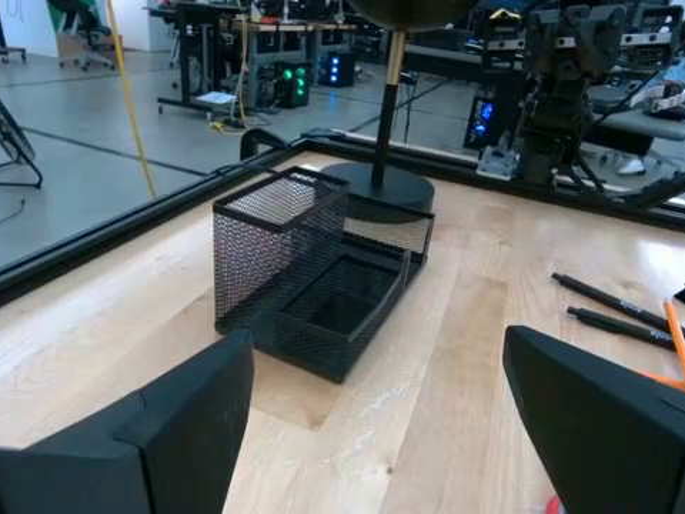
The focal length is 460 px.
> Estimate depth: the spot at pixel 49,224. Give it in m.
Depth: 2.29 meters.
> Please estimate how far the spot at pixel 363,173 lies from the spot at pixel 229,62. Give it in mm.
My estimate is 4676 millimeters.
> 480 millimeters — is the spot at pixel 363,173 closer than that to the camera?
No.
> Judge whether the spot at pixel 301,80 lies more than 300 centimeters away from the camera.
Yes.
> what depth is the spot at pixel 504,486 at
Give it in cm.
Estimated at 25 centimeters.
